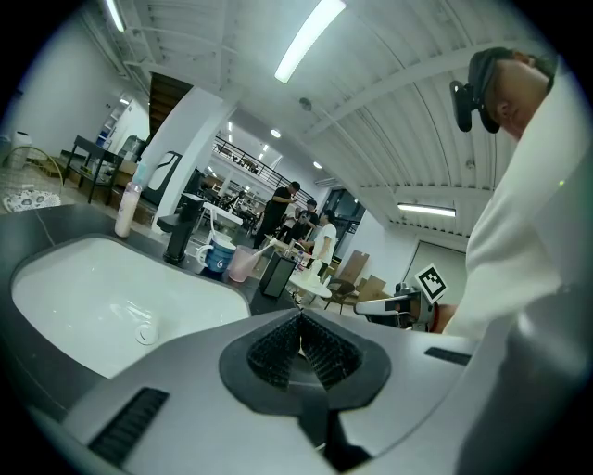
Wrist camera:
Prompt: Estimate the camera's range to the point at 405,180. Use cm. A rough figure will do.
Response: 214cm.

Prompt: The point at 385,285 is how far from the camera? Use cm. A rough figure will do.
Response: 353cm.

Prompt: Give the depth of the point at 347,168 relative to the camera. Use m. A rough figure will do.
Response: 2.83m.

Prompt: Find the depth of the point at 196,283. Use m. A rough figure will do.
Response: 0.28m.

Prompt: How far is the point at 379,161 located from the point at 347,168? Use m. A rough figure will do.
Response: 0.81m.

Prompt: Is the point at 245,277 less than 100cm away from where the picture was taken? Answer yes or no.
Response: Yes.

